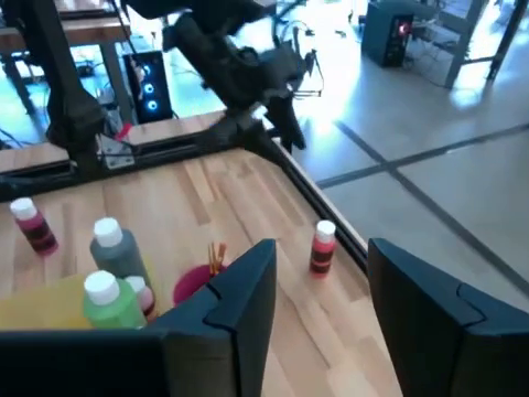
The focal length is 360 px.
> From the camera's view, is it false that the grey-blue bottle @ x=115, y=251 is to the left of the gripper?
A) no B) yes
A
> In the camera view, is neither 'the gripper is right of the grey-blue bottle @ x=115, y=251' nor 'the grey-blue bottle @ x=115, y=251 is left of the gripper' false?
A) no B) yes
B
> For 'the gripper does not have the white cap @ x=103, y=291 on its ___ side' to be accurate in the camera view, which word goes in the blank, right or left?
A) right B) left
A
